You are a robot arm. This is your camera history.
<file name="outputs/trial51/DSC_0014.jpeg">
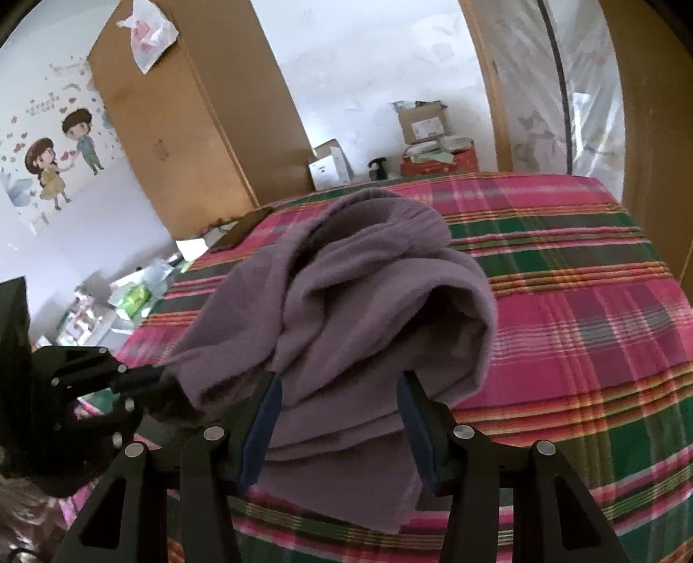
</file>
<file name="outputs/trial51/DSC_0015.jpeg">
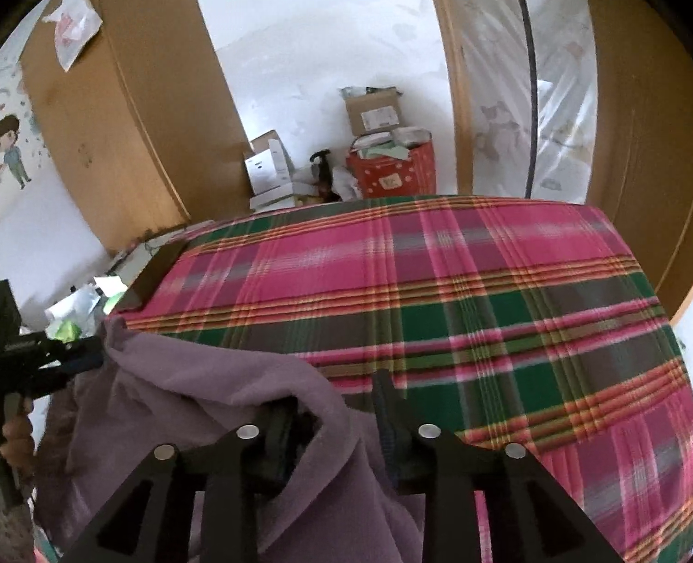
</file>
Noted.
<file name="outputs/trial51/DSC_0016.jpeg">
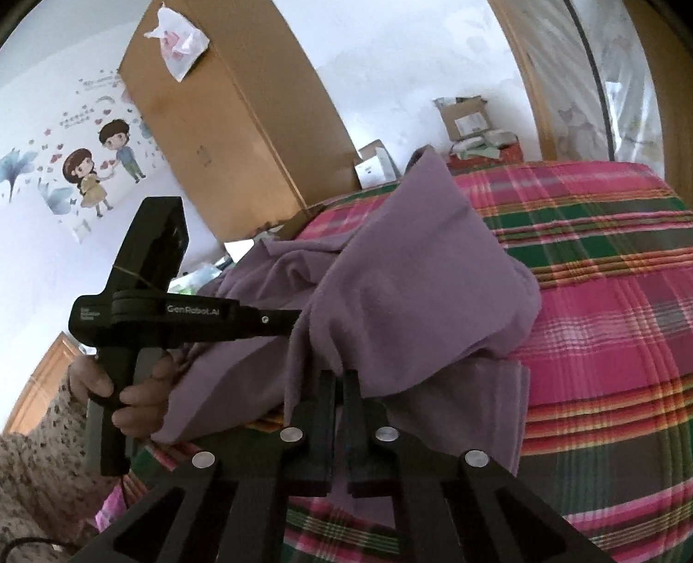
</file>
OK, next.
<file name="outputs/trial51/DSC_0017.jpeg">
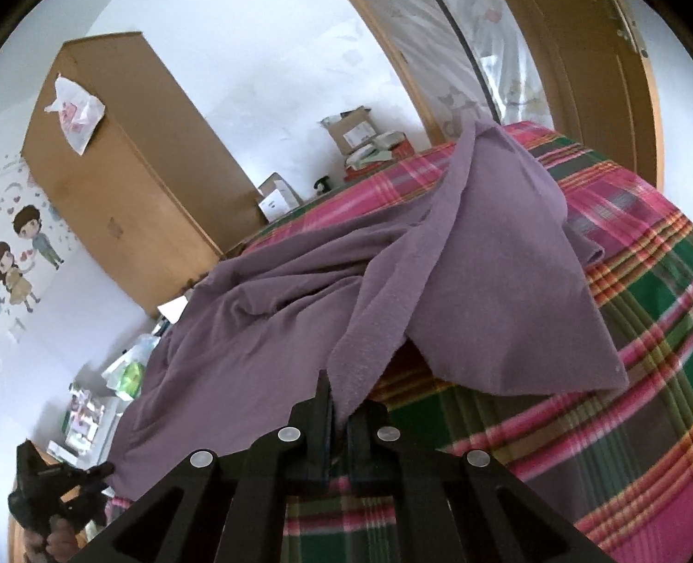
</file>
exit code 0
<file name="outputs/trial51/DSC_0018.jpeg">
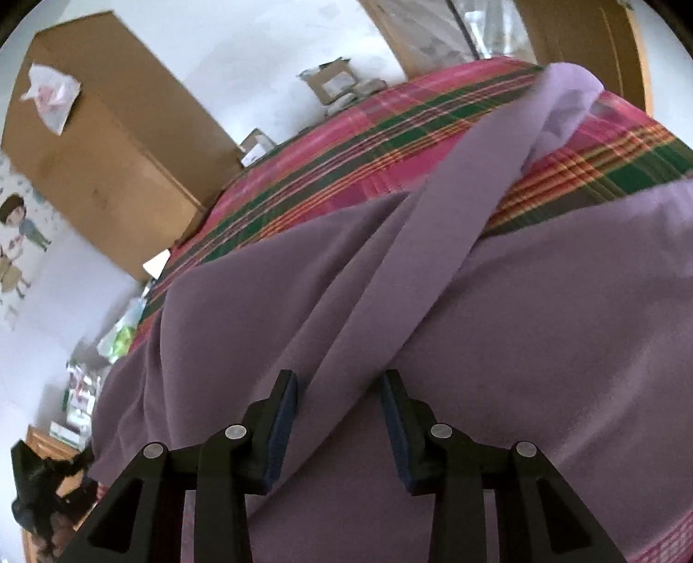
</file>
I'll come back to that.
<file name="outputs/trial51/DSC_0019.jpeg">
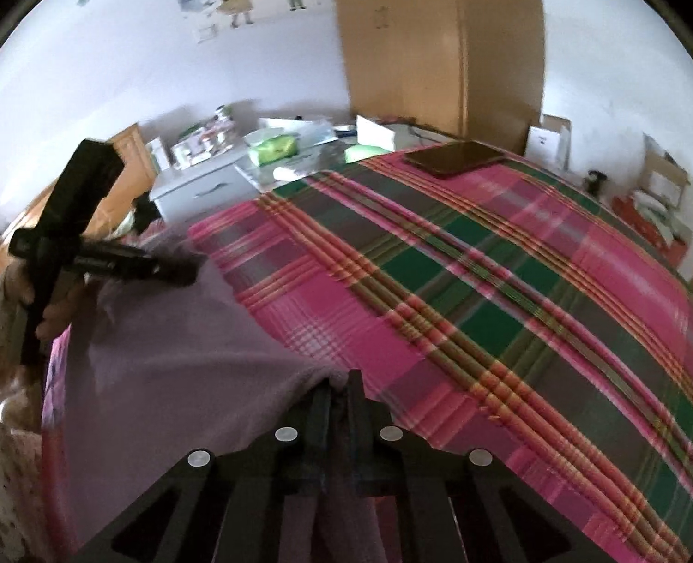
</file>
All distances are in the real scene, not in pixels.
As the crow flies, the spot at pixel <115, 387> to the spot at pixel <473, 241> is 33.2 centimeters.
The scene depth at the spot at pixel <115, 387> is 15.5 centimeters.
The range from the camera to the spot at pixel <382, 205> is 29.7 centimeters.
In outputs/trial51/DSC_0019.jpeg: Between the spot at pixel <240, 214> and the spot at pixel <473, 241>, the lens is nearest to the spot at pixel <473, 241>.
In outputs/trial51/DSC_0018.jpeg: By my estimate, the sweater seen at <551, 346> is 9.2 centimeters from the camera.
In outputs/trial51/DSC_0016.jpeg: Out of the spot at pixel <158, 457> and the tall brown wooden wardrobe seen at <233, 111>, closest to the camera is the spot at pixel <158, 457>.
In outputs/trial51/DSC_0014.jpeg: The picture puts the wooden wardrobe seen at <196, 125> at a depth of 92.9 centimeters.
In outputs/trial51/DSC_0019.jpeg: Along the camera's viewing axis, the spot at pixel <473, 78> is 71.2 centimeters out.
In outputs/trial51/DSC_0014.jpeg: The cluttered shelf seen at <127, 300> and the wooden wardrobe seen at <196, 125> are 74.2 centimeters apart.
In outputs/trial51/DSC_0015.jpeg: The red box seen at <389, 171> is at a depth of 94.3 centimeters.
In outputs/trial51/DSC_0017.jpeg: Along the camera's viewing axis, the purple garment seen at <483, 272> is 15.6 centimeters out.
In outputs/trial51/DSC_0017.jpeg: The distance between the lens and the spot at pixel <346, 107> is 119.5 centimeters.
